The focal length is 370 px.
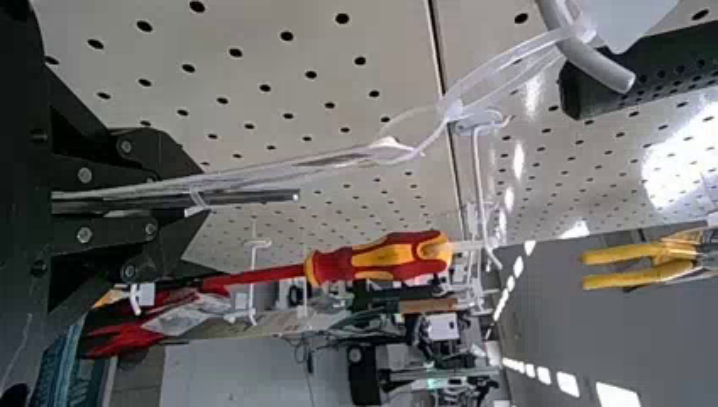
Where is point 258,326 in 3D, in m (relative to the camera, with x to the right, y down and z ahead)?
(-0.157, 0.193, 0.567)

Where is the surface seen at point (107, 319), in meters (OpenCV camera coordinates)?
(-0.310, 0.145, 0.447)

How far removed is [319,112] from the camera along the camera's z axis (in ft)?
0.789

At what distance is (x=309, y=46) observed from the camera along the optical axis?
19.1cm

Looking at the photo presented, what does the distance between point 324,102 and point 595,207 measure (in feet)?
1.246

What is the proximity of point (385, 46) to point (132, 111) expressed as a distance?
0.160 m

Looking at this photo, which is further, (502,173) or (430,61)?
(502,173)

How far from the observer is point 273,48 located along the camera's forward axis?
19.0cm

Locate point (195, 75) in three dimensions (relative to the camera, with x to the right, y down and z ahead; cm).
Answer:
(-9.2, -7.1, 20.4)

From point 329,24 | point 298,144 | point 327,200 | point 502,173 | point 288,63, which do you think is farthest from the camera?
point 327,200

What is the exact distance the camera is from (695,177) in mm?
375

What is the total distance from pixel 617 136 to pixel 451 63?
0.180 metres

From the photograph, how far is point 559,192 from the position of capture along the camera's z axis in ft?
1.287

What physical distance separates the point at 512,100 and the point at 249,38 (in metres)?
0.168

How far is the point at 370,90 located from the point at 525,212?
1.007 feet

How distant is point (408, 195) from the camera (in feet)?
1.238

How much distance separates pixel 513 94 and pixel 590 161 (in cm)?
14.8

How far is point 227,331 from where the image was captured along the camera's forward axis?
1.816 feet

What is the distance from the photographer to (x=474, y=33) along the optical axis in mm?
190

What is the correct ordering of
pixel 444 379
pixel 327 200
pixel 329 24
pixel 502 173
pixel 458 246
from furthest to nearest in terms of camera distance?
pixel 444 379
pixel 327 200
pixel 502 173
pixel 458 246
pixel 329 24

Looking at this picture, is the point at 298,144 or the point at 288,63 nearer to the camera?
the point at 288,63

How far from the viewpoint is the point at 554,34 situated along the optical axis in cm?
8.0

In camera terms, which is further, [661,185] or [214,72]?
[661,185]
